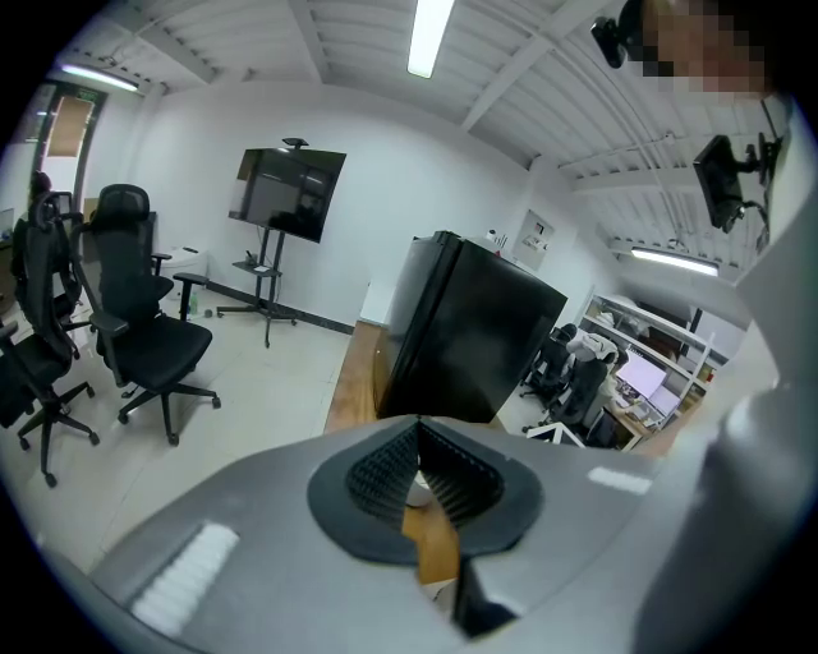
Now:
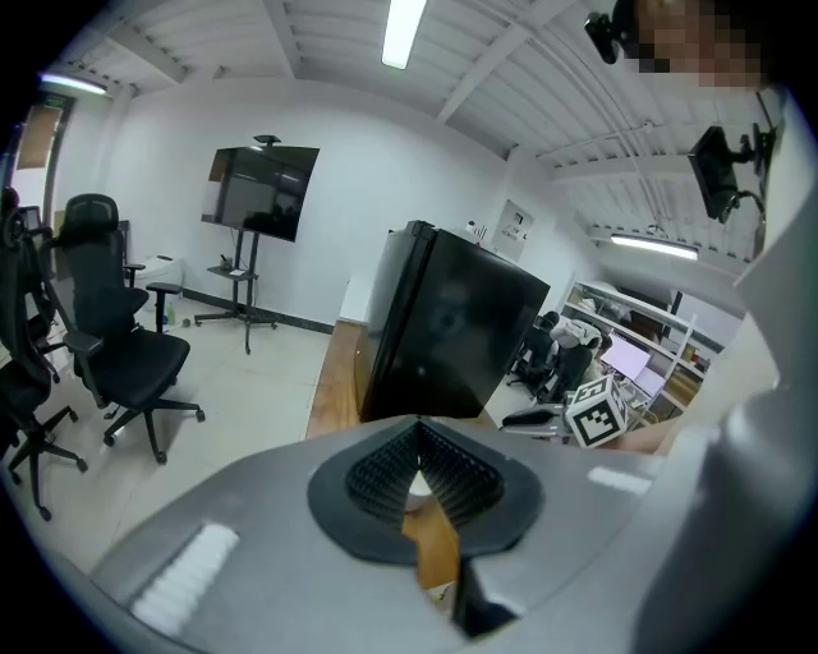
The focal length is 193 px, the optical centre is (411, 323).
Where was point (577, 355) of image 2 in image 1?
[592, 369]
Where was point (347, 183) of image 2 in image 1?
[371, 188]
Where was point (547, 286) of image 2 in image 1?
[564, 298]
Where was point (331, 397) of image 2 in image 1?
[350, 394]
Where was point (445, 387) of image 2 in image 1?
[460, 391]
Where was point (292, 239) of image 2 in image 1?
[316, 240]
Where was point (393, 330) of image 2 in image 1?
[415, 333]
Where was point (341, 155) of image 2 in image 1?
[367, 160]
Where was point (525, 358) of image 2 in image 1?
[540, 370]
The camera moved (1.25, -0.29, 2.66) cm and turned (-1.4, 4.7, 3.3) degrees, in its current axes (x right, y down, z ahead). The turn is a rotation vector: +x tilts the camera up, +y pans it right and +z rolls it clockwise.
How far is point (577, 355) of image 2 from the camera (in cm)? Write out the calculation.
Match in image 1: (592, 369)
Lens distortion: too large to triangulate
Depth ≈ 134.7 cm
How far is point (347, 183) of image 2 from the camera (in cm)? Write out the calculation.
Match in image 1: (371, 188)
Lens distortion: too large to triangulate
Depth ≈ 161.7 cm
